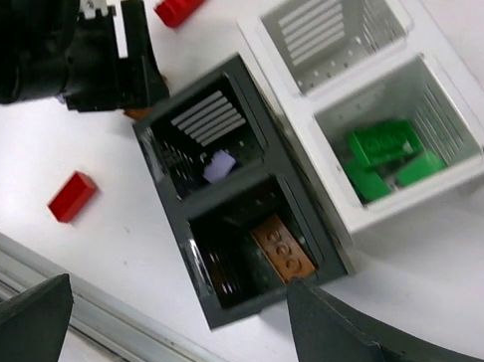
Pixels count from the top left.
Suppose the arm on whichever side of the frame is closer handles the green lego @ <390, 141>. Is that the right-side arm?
yes

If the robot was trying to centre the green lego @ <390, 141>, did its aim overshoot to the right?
no

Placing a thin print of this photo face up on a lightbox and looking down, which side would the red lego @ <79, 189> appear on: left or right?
left

